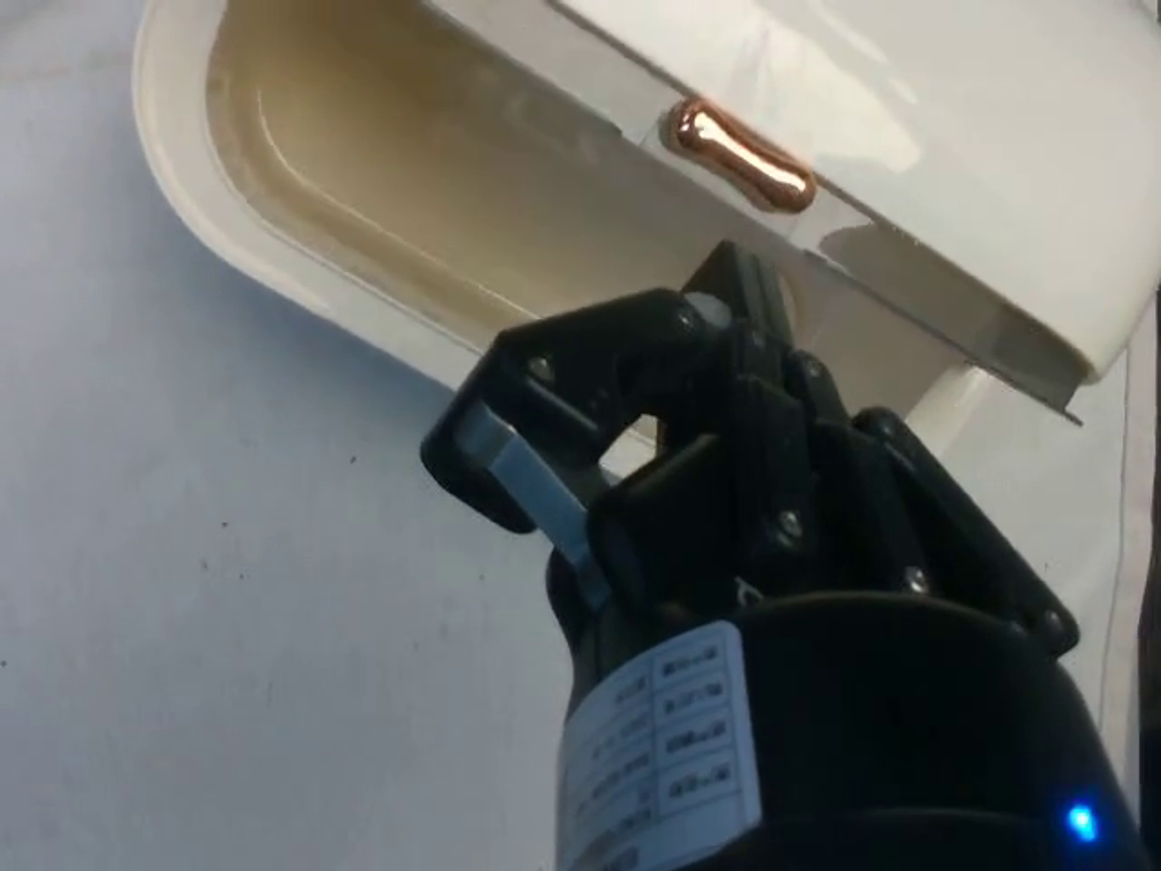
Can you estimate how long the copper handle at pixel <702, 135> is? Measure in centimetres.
4.5
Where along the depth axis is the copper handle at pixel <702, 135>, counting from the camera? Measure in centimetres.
29.0
